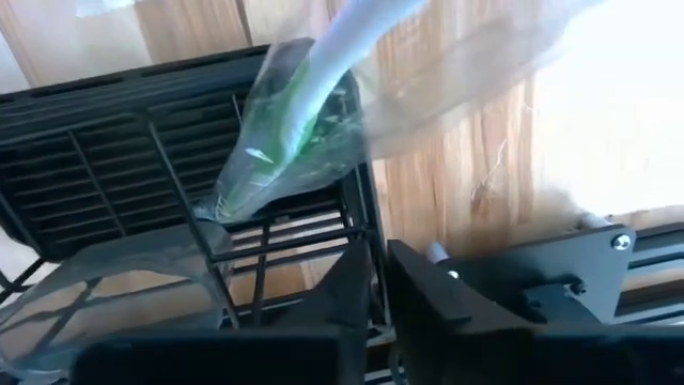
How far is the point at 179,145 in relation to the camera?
0.153 metres

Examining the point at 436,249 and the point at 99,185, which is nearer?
the point at 99,185

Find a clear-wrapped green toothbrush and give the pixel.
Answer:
(289, 118)

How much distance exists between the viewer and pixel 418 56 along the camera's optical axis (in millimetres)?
162

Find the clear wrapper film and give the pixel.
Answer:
[203,231]

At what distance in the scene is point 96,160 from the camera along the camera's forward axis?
15.1cm

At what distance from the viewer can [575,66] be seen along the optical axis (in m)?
0.175

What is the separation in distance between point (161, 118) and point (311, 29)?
75 millimetres

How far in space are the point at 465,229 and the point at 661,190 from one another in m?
0.130

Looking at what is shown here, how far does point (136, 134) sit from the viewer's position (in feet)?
0.488

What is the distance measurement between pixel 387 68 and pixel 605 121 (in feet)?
0.422

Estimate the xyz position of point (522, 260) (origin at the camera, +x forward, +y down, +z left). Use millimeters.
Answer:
(198, 39, -100)

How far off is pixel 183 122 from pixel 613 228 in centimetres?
23.5

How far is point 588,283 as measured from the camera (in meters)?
0.208

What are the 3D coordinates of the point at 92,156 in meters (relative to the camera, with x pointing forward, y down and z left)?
(0.149, -0.015, 0.112)

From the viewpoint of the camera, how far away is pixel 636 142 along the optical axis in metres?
0.199

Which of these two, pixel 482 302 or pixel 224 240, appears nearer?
pixel 482 302

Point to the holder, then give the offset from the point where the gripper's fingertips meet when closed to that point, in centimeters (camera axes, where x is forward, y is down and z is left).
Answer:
(118,160), offset (4.3, -3.2, 11.3)

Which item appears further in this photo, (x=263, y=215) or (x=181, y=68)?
(x=263, y=215)

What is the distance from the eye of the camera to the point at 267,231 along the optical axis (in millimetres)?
178
